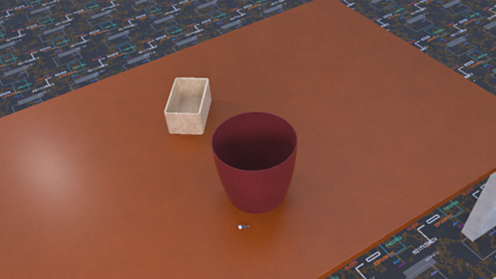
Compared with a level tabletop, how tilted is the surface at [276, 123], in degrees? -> About 88 deg
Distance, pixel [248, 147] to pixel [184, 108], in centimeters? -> About 34.7 centimetres
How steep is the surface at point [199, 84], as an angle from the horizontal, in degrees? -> About 90 deg
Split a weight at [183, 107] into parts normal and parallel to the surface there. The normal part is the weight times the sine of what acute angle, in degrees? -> About 90 deg
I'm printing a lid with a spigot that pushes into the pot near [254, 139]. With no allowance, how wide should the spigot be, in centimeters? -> About 20.8 centimetres
